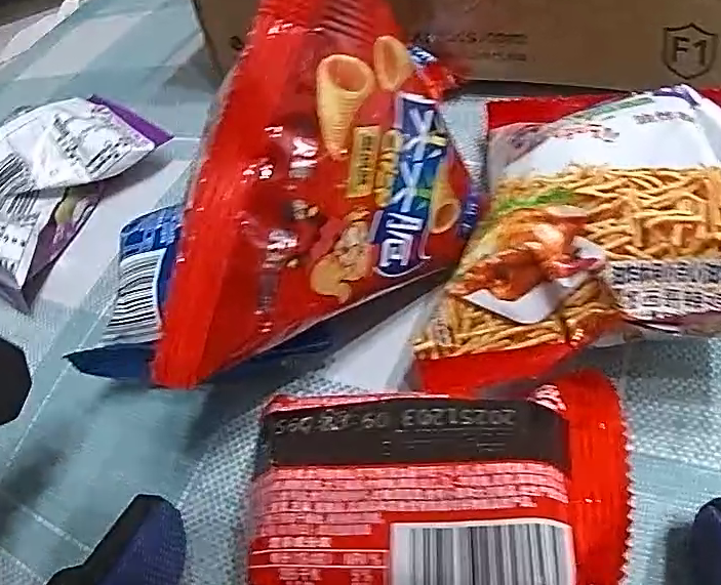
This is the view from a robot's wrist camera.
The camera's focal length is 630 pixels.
The flat packet at <443, 535> is less than 0.2 m from camera, true? Yes or no?
yes

Is the surface at <148, 162> nearer to the point the photo was taken from than the surface at <278, 452>? Yes or no?
no

Tell me if the cone-snack bag at <325, 197> is farther away than the surface at <151, 26>. Yes or no?
no

What is the distance between the camera and the surface at <664, 276> (meters)? Leave out the unit.
0.104

Which sits in front relative to the camera, the surface at <661, 574> or the surface at <437, 173>?
surface at <661, 574>

